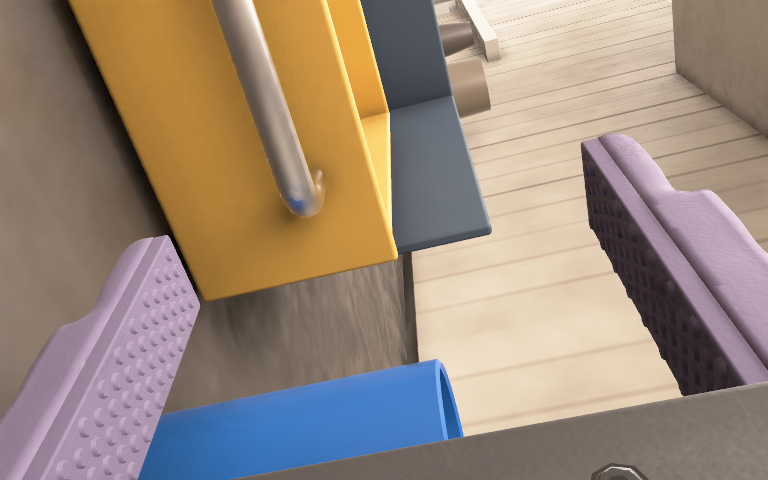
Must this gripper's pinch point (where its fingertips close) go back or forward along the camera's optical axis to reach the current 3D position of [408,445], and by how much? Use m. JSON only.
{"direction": "forward", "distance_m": 0.047}

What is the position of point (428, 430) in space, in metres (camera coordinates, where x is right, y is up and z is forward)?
(0.013, -0.054, 0.200)

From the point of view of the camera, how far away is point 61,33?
0.783 feet

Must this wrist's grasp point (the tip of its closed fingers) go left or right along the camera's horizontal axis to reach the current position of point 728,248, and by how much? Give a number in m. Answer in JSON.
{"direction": "right", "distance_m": 0.051}

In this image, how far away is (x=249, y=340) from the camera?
0.356m

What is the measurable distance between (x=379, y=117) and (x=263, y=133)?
8.45 inches

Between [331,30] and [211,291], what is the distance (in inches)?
4.64

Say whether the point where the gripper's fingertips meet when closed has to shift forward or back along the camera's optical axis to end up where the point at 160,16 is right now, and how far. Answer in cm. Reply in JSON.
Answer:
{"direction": "forward", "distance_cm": 8.4}

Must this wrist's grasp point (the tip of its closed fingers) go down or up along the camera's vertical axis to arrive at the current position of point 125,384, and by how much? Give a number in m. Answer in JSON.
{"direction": "down", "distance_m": 0.028}

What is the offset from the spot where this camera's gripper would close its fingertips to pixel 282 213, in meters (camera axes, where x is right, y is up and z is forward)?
(-0.038, 0.008, 0.119)

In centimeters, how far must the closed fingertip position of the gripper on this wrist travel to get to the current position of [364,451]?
8.0

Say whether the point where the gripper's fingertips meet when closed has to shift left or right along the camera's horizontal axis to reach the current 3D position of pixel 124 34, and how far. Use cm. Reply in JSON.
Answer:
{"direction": "left", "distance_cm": 8.7}

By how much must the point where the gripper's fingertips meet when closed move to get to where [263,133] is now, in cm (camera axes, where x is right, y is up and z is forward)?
(-3.7, 3.1, 7.1)

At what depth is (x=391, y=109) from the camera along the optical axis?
0.486 m

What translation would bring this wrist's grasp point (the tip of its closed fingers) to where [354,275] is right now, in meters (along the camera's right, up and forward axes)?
(-0.028, -0.038, 0.548)

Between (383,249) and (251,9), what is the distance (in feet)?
0.357

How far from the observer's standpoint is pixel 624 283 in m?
0.130

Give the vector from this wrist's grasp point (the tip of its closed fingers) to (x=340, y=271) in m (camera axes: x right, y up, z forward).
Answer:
(-0.016, -0.015, 0.132)

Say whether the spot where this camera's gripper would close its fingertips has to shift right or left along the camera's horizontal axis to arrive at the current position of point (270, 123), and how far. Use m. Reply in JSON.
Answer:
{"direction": "left", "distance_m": 0.035}

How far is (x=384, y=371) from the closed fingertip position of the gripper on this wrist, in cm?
9.0
